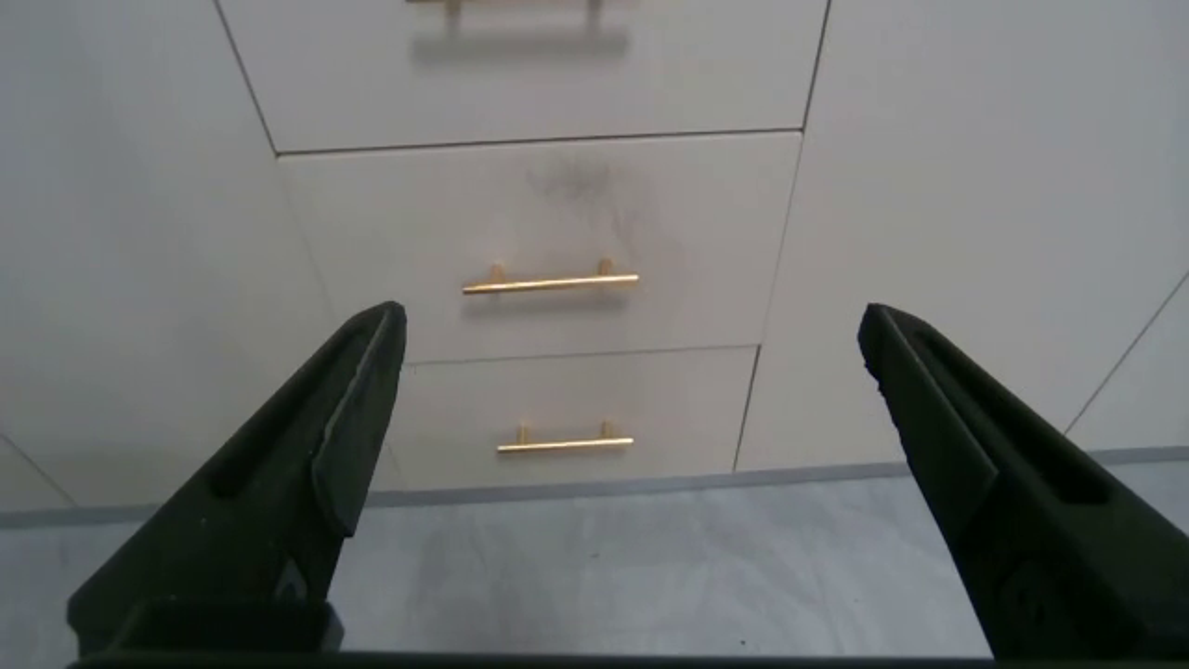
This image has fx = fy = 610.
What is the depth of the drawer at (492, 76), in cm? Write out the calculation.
True size ≈ 40.1 cm
Endpoints: (248, 76), (810, 76)
Apparent size = 810 - 248 = 562 px
Depth = focal length * true size / apparent size = 610 * 40.1 / 562 = 43.5 cm
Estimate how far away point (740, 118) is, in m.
0.47
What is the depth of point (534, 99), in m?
0.45
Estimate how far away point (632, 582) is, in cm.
79.4
